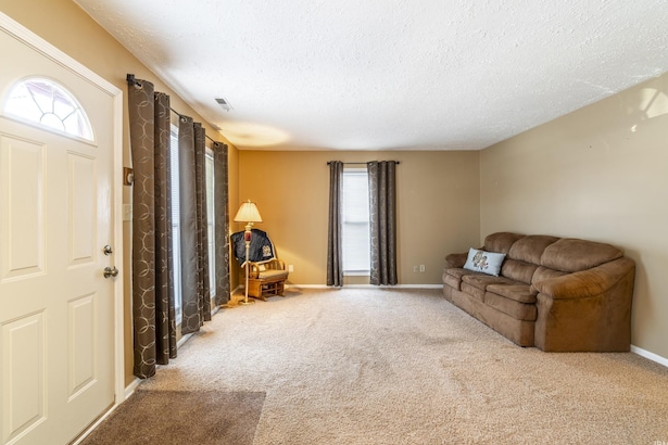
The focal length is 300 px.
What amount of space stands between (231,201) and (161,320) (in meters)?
2.60

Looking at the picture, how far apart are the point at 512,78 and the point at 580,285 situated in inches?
77.1

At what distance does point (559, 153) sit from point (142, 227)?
14.5 feet

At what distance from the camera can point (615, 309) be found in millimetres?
2725

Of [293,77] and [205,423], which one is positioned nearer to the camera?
[205,423]

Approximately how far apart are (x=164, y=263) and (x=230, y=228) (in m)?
2.32

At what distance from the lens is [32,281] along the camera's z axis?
1404 mm

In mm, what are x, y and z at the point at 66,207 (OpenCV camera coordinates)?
(-1436, -80, 1589)

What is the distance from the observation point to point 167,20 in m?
1.79

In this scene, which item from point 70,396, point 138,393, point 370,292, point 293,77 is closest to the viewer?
point 70,396

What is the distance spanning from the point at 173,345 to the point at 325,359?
4.23 feet

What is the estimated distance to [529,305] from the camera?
2.86 meters

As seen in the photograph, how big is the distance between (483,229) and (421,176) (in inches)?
56.5

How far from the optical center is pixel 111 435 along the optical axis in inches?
67.3

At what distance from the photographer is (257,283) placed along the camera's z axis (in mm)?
4496

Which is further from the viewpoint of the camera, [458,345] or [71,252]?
[458,345]

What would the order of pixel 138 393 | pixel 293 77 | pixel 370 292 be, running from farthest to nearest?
pixel 370 292, pixel 293 77, pixel 138 393

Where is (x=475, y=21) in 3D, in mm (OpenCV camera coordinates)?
(857, -1224, 1786)

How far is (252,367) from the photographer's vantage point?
97.9 inches

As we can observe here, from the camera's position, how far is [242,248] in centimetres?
461

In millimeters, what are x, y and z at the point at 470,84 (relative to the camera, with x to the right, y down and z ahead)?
(1227, -1242, 2642)

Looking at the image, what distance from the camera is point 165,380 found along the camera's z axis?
226cm
